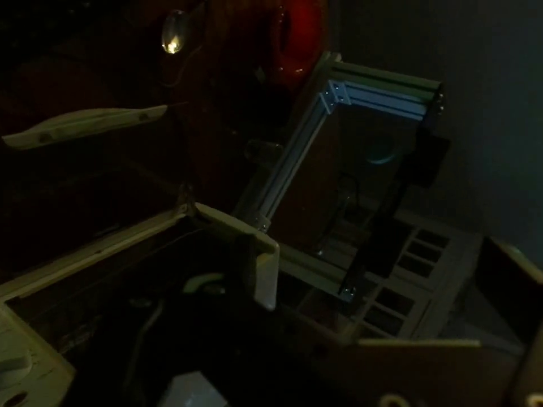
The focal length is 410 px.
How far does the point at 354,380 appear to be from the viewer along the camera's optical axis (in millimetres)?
73

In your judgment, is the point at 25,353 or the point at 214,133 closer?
the point at 25,353

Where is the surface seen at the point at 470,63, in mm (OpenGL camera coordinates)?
(845, 593, -1731)

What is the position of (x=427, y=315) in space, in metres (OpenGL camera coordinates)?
(0.803, -0.577, -2.100)

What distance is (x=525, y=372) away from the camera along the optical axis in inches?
2.93

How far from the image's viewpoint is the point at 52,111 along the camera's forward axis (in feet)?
1.532

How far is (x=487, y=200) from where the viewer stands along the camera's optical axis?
2230mm

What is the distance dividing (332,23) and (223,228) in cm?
49.7

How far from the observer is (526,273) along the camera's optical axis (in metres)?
0.125

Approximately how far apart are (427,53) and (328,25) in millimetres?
1193

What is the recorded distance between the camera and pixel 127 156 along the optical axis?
566 mm

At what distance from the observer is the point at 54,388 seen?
361mm

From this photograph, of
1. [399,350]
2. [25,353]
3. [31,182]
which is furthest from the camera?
[31,182]

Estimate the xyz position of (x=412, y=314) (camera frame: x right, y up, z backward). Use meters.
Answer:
(0.727, -0.575, -2.118)

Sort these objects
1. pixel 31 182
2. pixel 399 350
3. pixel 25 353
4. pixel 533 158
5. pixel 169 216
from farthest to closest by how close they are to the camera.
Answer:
pixel 533 158
pixel 169 216
pixel 31 182
pixel 25 353
pixel 399 350

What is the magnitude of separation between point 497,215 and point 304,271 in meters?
1.969

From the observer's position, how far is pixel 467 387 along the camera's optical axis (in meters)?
0.082

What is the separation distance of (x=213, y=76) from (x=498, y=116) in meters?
1.647

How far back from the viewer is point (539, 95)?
1655 mm

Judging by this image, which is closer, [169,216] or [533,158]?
[169,216]

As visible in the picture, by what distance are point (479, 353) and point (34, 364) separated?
0.403 meters

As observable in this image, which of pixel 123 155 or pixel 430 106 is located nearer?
pixel 123 155

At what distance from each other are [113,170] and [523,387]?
55.3cm
